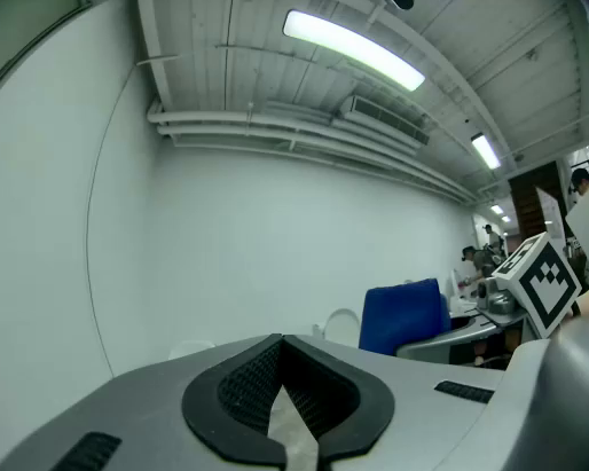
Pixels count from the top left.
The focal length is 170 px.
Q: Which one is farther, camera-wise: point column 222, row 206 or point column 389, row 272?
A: Point column 389, row 272.
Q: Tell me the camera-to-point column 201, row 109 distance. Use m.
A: About 1.55m.
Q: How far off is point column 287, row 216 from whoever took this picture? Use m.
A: About 1.86m.
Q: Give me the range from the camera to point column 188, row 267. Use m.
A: About 1.43m.
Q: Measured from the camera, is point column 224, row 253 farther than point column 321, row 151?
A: Nope.
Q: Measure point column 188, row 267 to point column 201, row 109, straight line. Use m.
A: About 1.72m.
